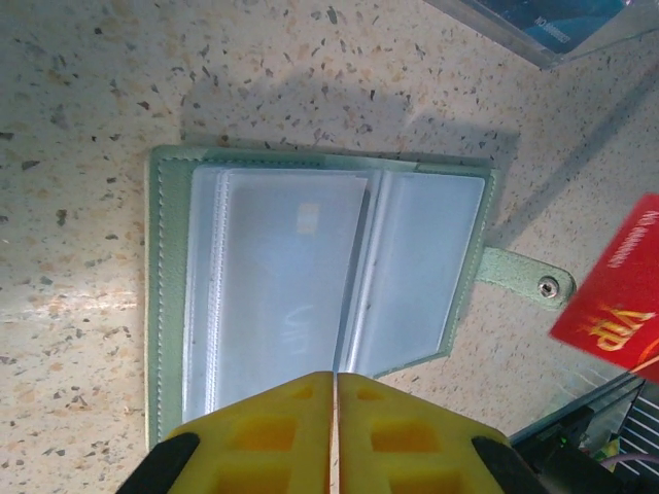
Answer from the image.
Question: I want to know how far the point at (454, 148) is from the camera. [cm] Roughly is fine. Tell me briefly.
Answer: Roughly 18 centimetres.

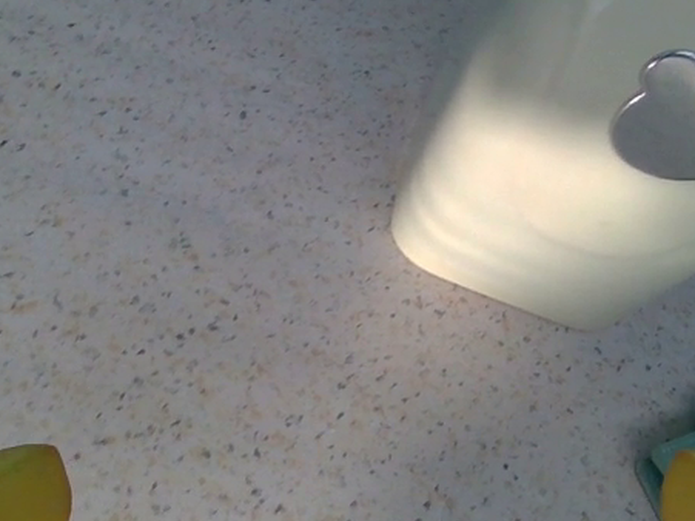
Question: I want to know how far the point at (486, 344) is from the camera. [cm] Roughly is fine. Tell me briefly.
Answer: Roughly 25 centimetres.

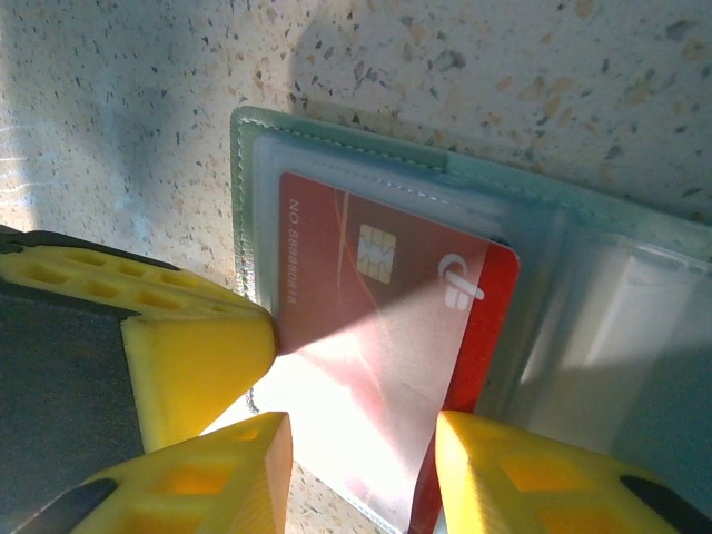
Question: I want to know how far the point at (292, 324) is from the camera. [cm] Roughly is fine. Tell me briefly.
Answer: Roughly 11 centimetres.

